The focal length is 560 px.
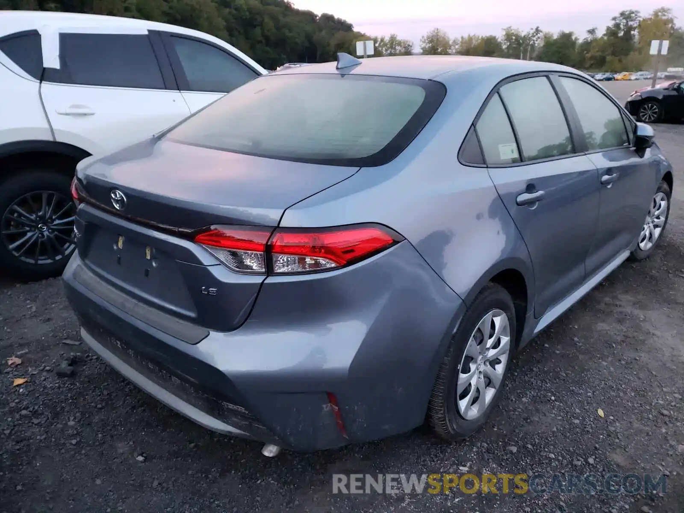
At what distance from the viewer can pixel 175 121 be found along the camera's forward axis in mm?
4547

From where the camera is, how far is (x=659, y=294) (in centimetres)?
412

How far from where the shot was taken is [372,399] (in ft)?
6.38

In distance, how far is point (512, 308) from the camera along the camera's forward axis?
2.58m

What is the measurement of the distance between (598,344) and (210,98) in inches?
141

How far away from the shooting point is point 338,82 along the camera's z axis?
2711 millimetres

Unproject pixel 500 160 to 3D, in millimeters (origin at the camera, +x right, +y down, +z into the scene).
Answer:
(703, -426, 2486)

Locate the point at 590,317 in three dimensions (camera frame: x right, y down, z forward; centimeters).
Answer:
(166, 41, 375)

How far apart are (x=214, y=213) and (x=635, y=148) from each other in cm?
315

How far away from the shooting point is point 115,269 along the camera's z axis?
2.24m

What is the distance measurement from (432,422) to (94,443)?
1483 mm

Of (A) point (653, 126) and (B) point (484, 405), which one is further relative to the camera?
(A) point (653, 126)

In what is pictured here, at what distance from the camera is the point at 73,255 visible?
256cm

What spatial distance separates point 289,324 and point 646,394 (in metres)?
2.12

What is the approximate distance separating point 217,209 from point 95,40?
3323mm

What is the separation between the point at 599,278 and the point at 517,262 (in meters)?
1.53

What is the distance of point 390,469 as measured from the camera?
7.77 ft

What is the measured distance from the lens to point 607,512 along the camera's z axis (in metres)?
2.16

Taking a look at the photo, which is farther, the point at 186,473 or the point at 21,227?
the point at 21,227

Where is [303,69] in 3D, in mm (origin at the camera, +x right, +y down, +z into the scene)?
(-215, -1053, 3145)

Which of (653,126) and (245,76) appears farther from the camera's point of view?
(653,126)

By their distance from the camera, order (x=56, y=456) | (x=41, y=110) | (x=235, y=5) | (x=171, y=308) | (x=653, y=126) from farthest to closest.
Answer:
(x=235, y=5) > (x=653, y=126) > (x=41, y=110) > (x=56, y=456) > (x=171, y=308)

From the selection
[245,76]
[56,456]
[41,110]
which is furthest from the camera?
[245,76]
